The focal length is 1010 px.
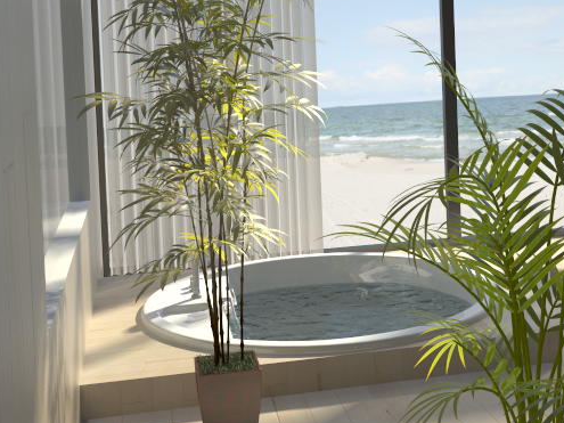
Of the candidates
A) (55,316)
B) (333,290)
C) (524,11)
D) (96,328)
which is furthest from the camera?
(524,11)

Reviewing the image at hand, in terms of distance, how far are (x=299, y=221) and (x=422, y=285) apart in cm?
100

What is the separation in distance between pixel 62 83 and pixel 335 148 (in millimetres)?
12525

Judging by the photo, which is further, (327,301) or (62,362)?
(327,301)

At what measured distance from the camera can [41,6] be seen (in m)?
3.32

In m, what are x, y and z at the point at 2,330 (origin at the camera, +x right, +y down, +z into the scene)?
(-0.49, 0.20, 1.92)

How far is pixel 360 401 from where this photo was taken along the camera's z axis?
12.3 ft

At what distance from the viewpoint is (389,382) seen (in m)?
3.92

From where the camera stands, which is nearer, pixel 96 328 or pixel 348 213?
pixel 96 328

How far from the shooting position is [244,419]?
338 cm

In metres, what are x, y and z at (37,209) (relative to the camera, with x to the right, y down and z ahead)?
(-0.59, -0.01, 2.54)

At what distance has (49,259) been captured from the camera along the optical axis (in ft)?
10.9

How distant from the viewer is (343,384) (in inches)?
154

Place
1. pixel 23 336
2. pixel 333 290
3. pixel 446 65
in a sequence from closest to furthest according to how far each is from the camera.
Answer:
pixel 23 336
pixel 333 290
pixel 446 65

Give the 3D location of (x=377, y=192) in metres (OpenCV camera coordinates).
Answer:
(1.57, -0.31, 16.61)

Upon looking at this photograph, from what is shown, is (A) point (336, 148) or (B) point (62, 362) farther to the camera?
(A) point (336, 148)

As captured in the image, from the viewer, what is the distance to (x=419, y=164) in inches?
651

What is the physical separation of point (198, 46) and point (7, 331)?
50.6 inches

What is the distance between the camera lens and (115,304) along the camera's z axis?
4.81 meters

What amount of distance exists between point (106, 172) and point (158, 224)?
0.40 meters

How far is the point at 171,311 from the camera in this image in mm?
4604

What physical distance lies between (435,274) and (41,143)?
2.51 m

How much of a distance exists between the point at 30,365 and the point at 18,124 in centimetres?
52
